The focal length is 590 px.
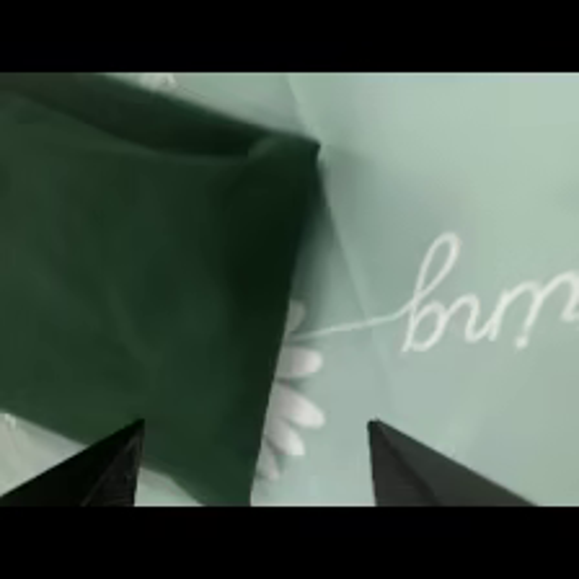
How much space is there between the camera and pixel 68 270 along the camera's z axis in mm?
283

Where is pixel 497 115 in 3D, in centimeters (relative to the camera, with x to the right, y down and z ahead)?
(7.6, -6.4, 18.4)

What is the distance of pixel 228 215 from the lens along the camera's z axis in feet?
0.76

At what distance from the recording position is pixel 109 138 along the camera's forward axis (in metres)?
0.26

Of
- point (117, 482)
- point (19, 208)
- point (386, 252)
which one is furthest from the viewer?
point (19, 208)

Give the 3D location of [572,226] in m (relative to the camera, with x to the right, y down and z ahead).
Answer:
(0.096, -0.029, 0.178)

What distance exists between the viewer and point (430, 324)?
0.21 m

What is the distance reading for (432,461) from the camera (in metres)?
0.16

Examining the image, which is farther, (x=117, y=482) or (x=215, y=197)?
(x=215, y=197)

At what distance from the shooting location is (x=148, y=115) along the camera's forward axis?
247mm

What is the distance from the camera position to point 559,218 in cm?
17.9

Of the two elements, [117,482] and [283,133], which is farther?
[283,133]

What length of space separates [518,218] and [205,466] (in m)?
0.18

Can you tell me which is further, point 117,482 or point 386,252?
point 386,252

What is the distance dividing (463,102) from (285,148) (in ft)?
0.20

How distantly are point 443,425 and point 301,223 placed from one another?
91 millimetres

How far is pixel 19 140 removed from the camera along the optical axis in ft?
0.90

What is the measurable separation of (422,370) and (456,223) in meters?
0.05

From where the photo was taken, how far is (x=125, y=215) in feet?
0.84

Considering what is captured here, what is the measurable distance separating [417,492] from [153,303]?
14.9 cm

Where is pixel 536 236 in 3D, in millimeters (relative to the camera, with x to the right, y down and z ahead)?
(88, -27, 184)

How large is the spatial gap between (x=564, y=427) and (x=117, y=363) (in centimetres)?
19.4

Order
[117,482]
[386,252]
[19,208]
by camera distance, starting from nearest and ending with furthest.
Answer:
[117,482] → [386,252] → [19,208]
